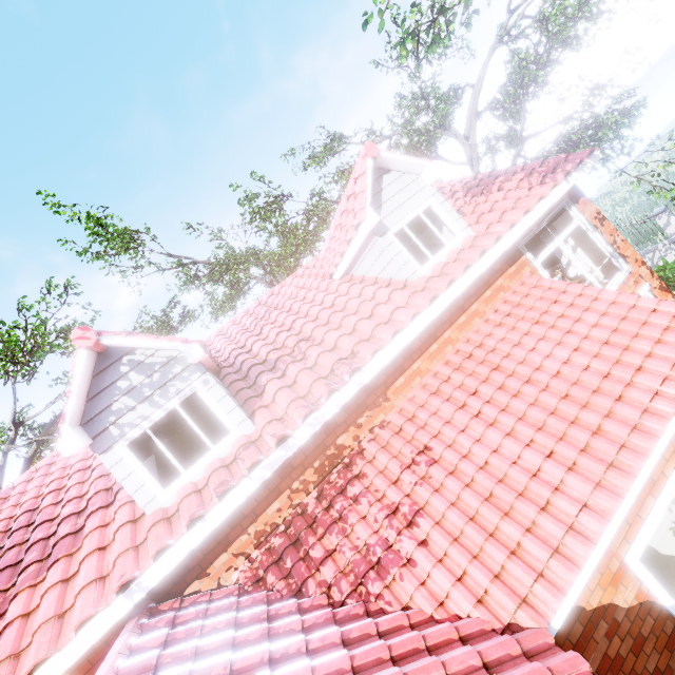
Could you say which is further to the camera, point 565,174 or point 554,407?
point 565,174

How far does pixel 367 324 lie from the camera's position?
6250mm

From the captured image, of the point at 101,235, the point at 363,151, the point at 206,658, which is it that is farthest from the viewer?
the point at 101,235

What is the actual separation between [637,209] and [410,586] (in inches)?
1125

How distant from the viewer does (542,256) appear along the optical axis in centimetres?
771

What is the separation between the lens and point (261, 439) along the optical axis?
5.25m

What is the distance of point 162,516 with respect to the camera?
4777mm

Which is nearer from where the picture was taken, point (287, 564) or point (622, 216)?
point (287, 564)

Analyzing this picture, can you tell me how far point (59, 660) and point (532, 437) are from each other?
257 inches

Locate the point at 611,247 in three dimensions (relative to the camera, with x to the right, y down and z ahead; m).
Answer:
(6.65, -2.19, 8.20)

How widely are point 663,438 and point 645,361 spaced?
48.8 inches

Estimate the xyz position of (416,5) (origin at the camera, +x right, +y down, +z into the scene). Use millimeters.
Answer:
(1287, -5432, 5527)

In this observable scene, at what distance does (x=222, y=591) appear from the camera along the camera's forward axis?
4770 millimetres

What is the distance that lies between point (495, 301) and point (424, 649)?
5.92m

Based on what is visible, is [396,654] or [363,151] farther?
[363,151]

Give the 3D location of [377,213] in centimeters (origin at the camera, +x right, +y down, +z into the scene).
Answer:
(81, -253, 689)

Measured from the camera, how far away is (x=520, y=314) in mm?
6668

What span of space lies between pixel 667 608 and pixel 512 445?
245 centimetres

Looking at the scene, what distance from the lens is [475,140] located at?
15.6 m

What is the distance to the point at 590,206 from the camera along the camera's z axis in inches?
328

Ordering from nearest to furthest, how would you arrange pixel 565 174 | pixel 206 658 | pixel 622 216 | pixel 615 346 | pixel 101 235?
pixel 206 658, pixel 615 346, pixel 565 174, pixel 101 235, pixel 622 216

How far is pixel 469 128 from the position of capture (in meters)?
16.3

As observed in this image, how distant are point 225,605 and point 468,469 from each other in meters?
3.74
